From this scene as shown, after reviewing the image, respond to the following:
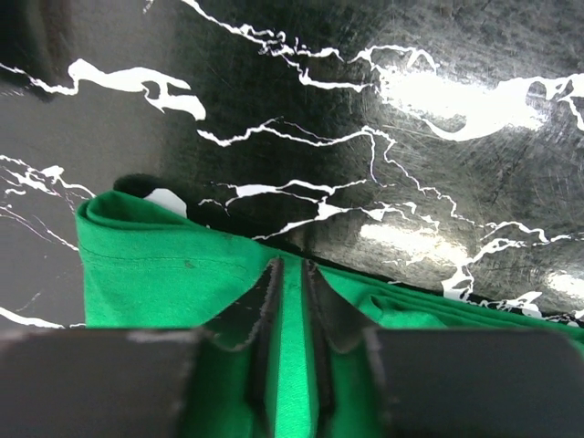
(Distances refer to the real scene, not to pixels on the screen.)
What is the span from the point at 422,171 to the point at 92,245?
0.437ft

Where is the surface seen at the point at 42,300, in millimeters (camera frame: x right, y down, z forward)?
(-134, 41, 186)

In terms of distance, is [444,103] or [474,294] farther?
[474,294]

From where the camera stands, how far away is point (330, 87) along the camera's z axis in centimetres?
12.5

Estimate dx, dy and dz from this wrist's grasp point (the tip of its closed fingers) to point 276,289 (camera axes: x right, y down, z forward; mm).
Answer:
(-5, 3, -28)

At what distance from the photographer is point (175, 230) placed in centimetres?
14.4

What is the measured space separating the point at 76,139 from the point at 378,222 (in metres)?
0.127

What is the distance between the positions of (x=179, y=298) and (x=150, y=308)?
0.049 feet

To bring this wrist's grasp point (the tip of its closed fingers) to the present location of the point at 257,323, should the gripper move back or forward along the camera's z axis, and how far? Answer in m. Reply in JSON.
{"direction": "back", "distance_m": 0.065}

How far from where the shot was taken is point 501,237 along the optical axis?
0.145 metres

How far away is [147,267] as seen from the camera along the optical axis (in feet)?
0.495

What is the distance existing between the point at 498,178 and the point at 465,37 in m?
0.052

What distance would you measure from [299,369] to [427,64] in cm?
15.1

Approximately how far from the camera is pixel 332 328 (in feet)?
0.264

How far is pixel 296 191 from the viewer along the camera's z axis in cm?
14.4

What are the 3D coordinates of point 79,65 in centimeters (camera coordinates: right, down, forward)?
(-7.9, -5.8, 12.9)

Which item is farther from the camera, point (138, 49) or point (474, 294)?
point (474, 294)

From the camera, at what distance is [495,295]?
15.8 centimetres

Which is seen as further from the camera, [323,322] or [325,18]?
[325,18]

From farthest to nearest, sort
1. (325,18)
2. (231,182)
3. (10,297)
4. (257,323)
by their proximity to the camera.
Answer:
(10,297), (231,182), (325,18), (257,323)

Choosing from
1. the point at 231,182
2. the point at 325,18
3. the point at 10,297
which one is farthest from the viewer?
the point at 10,297

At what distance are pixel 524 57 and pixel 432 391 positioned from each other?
0.125 meters

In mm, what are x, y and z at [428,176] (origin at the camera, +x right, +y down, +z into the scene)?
(51, -18, 136)

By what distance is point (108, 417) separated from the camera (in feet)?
0.097

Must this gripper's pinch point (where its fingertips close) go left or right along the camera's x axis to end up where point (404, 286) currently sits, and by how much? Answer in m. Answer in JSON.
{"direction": "right", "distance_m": 0.051}

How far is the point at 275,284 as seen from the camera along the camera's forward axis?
0.117 meters

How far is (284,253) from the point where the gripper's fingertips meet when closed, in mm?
10
